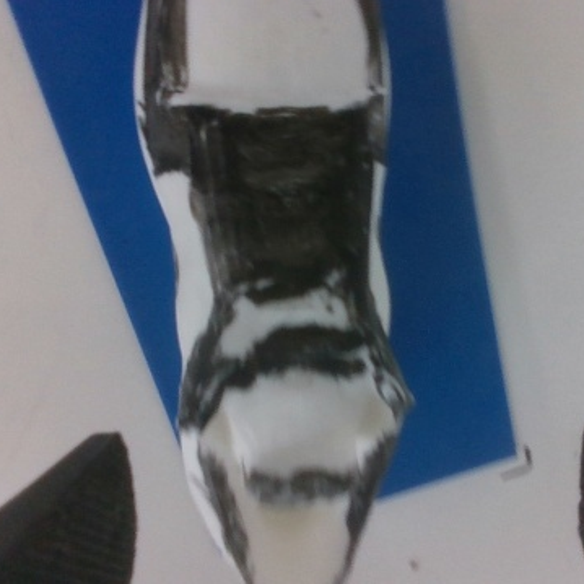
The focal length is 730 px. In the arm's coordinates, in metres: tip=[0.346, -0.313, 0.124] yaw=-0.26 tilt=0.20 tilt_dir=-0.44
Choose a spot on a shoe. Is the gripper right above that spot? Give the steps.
Shoe: pixel (280, 308)
Going straight down, the gripper lands at: (344, 399)
Error right in the image ≈ -0.009 m
Error up in the image ≈ 0.014 m
Image right, in the arm's axes = (cos(yaw), sin(yaw)) = (cos(-0.26), sin(-0.26)) = (0.966, -0.257)
Image up, in the arm's axes = (-sin(yaw), cos(yaw)) = (0.257, 0.966)
Move = error right × image right + error up × image up = -0.009 × (0.966, -0.257) + 0.014 × (0.257, 0.966) = (-0.005, 0.016) m
New position = tip + move = (0.346, -0.313) + (-0.005, 0.016) = (0.341, -0.297) m
Length of the move = √((-0.005)² + 0.016²) = 0.017 m
Lined up (within 0.02 m)? 0.017 < 0.02, so yes
